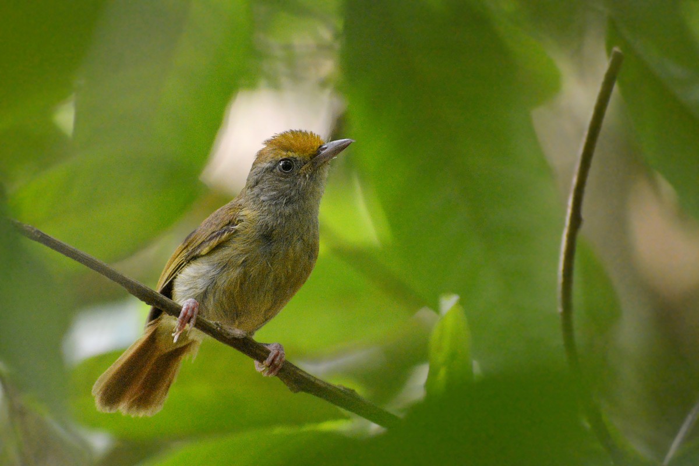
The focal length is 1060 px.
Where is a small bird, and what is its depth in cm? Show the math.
Pixel: (230, 270)
Endpoints: (122, 410), (335, 140)
Apparent size = sqrt((335 - 122)^2 + (410 - 140)^2) = 344 px
Physical size: about 12.3 cm
Depth = focal length * physical size / apparent size = 1060 * 12.3 / 344 = 37.9 cm
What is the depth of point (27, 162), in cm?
21.6
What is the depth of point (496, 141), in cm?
25.2
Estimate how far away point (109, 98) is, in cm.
21.2
